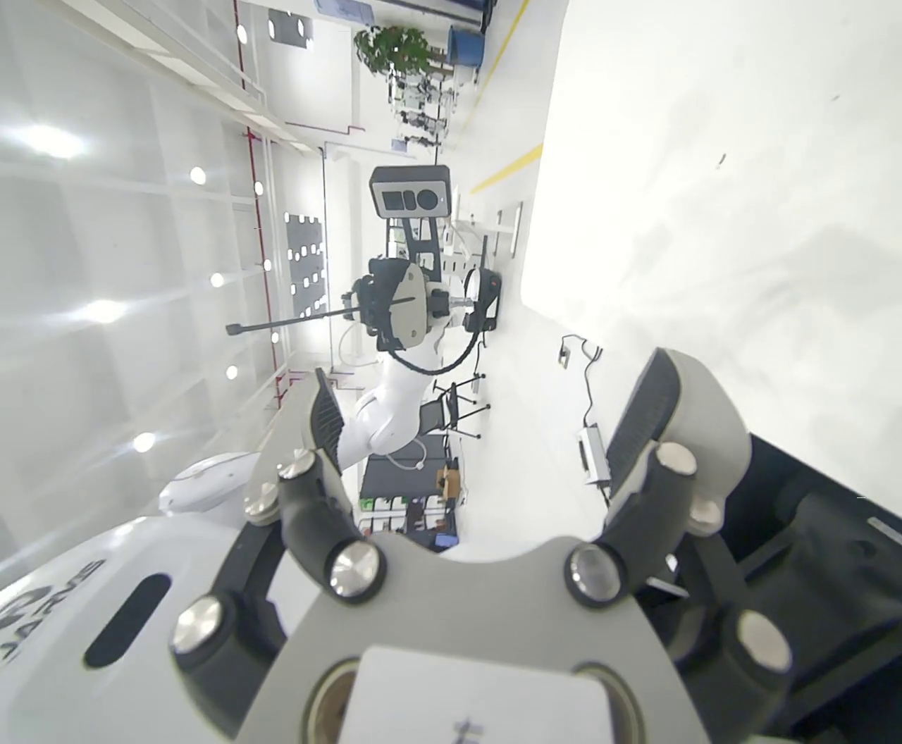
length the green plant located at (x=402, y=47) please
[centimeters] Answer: 101.1 centimeters.
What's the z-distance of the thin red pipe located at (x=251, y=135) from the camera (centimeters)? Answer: 664.4 centimeters.
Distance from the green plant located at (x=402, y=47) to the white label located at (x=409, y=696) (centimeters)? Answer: 603.2 centimeters.
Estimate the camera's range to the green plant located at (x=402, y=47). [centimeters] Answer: 429.3 centimeters.
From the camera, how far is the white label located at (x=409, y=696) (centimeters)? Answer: 4.5 centimeters.
